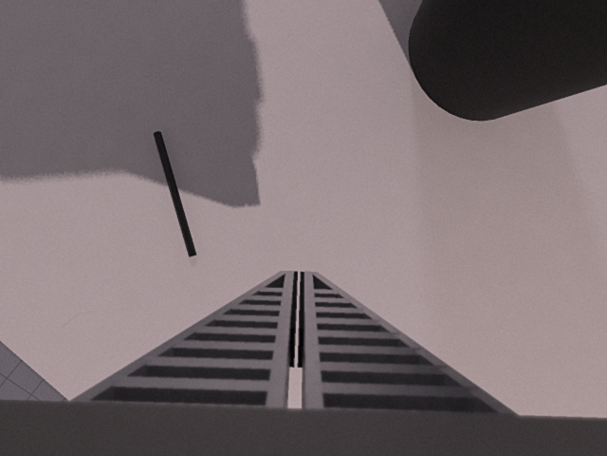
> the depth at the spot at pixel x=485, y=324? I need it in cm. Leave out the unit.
18.5
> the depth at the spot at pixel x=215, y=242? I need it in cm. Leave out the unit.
17.0
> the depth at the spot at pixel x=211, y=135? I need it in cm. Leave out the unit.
17.3
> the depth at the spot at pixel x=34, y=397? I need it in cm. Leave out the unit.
15.6
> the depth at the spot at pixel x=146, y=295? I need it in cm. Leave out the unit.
16.4
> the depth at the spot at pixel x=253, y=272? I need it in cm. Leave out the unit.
17.1
